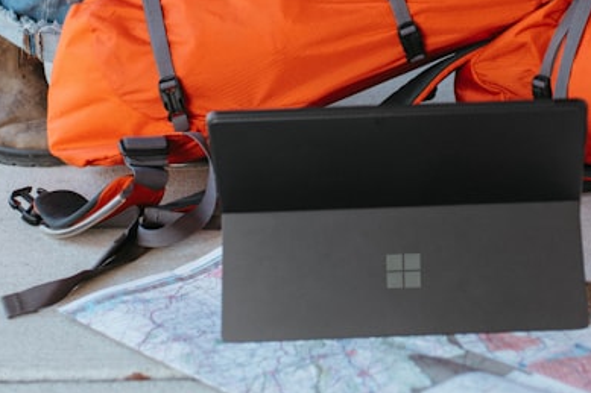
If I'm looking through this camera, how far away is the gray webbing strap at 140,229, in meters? 1.79 metres
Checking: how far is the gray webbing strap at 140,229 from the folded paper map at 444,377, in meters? 0.40 metres
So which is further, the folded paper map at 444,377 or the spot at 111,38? the spot at 111,38
